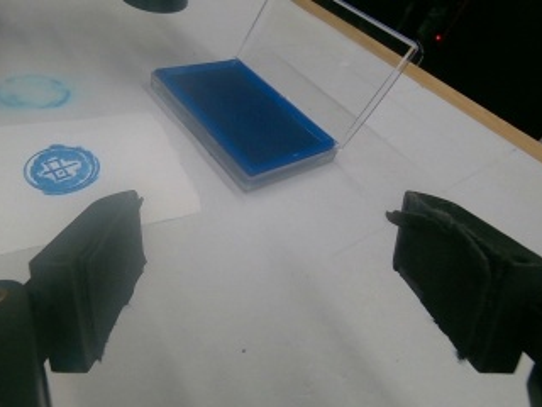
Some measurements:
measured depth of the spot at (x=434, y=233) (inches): 3.5
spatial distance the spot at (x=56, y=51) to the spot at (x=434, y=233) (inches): 13.3
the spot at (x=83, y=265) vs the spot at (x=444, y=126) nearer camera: spot at (x=83, y=265)
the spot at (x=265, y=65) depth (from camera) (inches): 13.3
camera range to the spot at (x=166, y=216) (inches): 8.4
